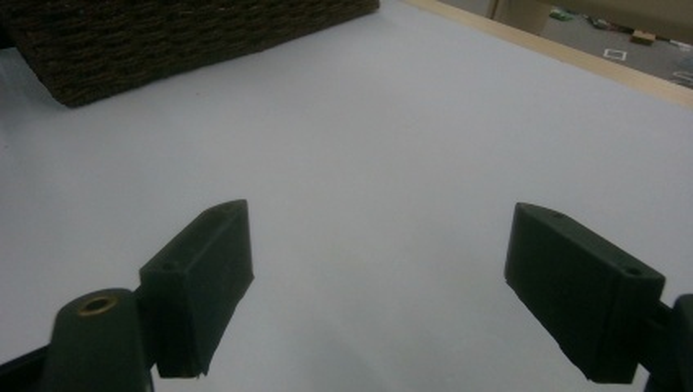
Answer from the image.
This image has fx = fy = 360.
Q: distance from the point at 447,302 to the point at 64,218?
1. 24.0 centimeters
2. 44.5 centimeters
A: 1
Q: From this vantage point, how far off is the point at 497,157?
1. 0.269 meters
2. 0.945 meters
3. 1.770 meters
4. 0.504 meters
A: 1
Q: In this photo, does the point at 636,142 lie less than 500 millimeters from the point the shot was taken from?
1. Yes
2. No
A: 1
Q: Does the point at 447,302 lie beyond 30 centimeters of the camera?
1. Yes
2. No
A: 2
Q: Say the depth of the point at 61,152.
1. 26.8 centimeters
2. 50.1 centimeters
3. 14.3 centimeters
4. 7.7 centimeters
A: 1
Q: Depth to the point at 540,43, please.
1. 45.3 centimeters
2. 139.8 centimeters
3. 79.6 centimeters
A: 1
